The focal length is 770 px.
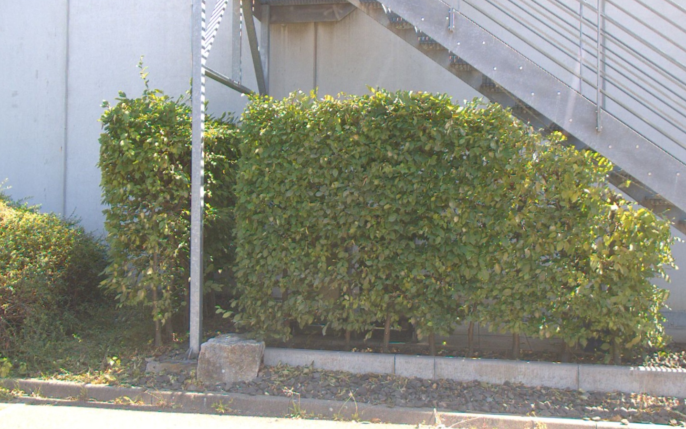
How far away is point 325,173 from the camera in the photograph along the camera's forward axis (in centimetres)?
568

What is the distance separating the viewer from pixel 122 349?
604cm

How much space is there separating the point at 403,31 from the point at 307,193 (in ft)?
5.98

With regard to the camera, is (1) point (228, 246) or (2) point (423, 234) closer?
(2) point (423, 234)

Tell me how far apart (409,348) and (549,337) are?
1131mm

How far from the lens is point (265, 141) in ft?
19.1

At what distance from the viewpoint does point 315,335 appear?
21.8ft

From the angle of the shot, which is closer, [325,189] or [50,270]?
[325,189]

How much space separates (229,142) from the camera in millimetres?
6940

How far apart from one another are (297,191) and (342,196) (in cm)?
33

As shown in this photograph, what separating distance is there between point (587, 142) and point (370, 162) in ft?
5.18

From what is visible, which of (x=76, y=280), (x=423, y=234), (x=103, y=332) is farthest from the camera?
(x=76, y=280)

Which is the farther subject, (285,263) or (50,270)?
(50,270)

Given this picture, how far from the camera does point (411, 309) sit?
5994 mm

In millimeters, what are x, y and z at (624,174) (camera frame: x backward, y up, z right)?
(-6028, 292, 2163)

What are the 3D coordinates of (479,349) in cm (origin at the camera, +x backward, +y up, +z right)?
(-598, -98, 104)

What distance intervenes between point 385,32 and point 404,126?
2.63 m

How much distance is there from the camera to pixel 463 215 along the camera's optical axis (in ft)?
18.2

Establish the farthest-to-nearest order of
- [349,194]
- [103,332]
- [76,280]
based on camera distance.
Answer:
[76,280]
[103,332]
[349,194]

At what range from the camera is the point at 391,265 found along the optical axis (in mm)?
5696

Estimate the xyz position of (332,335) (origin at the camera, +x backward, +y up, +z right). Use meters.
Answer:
(-6.60, -0.98, -0.09)

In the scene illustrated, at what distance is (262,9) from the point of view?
789 cm

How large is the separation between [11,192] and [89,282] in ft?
7.38
